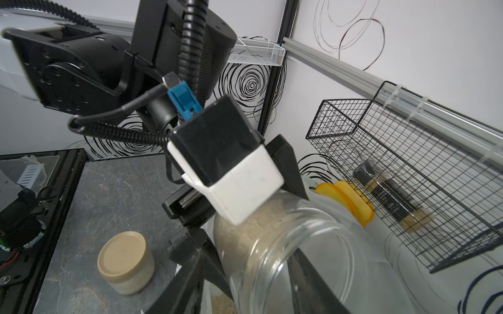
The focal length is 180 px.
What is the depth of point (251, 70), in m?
0.704
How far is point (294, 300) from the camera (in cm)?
8.4
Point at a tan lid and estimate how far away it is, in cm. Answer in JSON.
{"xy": [123, 254], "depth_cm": 33.7}
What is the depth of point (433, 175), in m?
0.322
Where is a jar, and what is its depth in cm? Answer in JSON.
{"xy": [304, 231], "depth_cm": 8.7}
